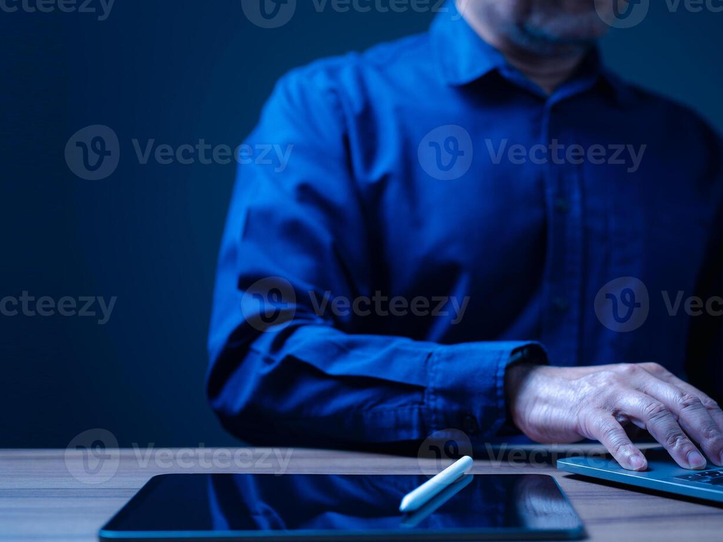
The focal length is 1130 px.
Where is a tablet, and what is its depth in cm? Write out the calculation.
Pixel: (339, 510)
Opposite edges: (99, 530), (571, 510)
Size in the image = √((571 - 99)² + (530 - 510)²) = 472 px
Real size ≈ 26.1 cm
Depth = focal length × real size / size in the image = 1130 × 26.1 / 472 = 62.5 cm
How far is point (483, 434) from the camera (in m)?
0.885
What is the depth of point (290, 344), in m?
0.971
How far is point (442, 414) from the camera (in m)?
0.888
